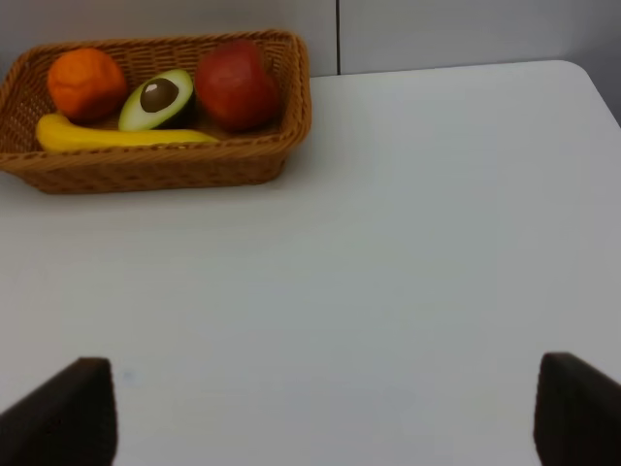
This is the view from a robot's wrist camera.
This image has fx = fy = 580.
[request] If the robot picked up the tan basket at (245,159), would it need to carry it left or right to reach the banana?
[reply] left
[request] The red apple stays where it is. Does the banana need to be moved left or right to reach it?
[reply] right
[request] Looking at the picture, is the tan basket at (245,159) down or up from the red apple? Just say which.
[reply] down
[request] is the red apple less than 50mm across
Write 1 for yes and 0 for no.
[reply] 0
